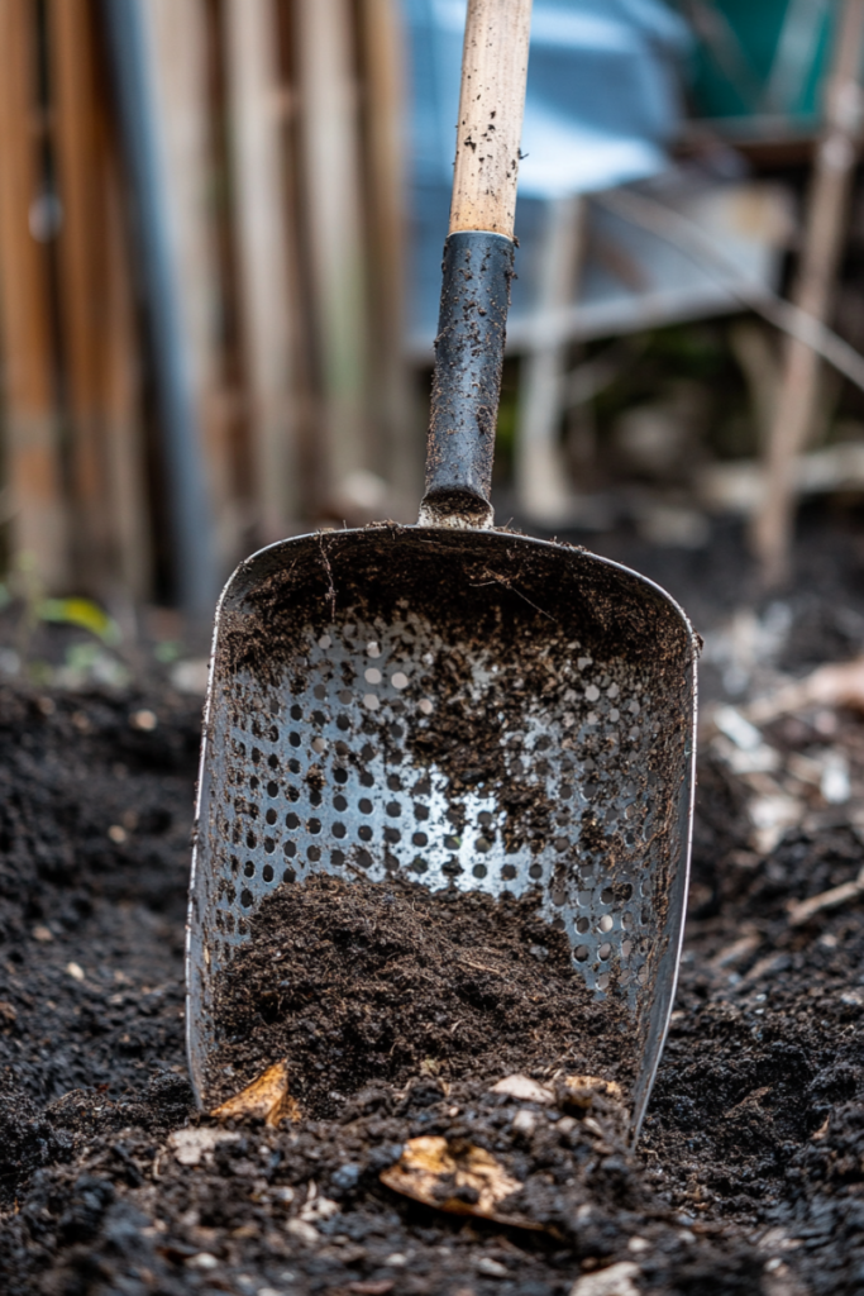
**Question:** Report the longest visible dimension of the metal ferrule at (467, 380). No need to be exact. Write numbers in words.
**Answer:** Six inches

**Question:** farther from camera: the shovel blade at (450, 754) or the dry brown leaf at (453, 1178)?
**Answer:** The shovel blade

**Question:** Determine whether the metal ferrule at (467, 380) is narrower than 2.7 inches. True or false?
**Answer:** True

**Question:** Can you measure the shovel blade at (450, 754) to the metal ferrule at (467, 380)? No need to be exact. Write numbers in words.
**Answer:** Seven inches

**Question:** Would the shovel blade at (450, 754) make it through a 23 inches-wide passage? True or false?
**Answer:** True

